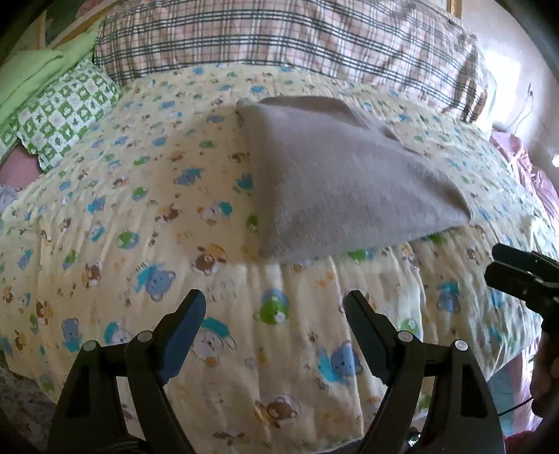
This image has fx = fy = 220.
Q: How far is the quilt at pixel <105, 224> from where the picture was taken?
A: 18.9 centimetres.
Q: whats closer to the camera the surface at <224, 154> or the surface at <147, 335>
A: The surface at <147, 335>.
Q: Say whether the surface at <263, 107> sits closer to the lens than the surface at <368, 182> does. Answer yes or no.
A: No.
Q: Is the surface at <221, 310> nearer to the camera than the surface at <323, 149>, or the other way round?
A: The surface at <221, 310>.
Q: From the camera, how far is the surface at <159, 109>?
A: 37.7 centimetres.
